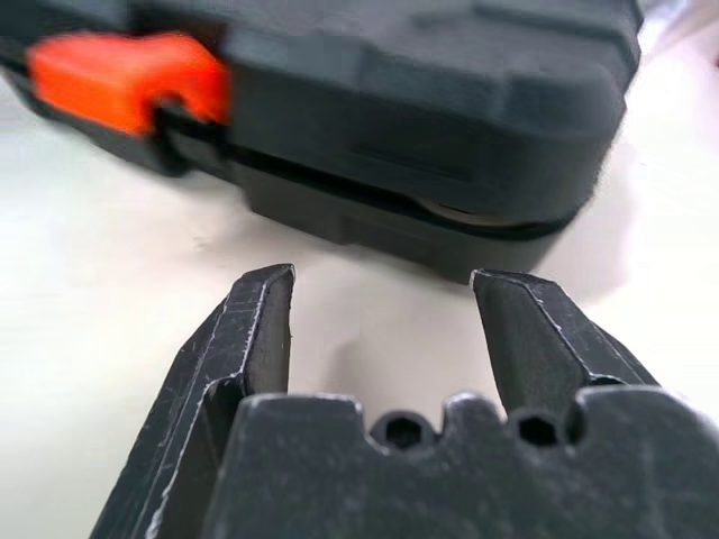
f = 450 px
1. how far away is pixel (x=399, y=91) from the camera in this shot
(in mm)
93
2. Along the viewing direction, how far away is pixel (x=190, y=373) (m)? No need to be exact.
0.06
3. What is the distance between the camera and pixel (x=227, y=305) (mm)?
76
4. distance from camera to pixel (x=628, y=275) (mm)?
148
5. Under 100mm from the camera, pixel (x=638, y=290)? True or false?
false
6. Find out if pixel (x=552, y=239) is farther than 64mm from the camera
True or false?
true
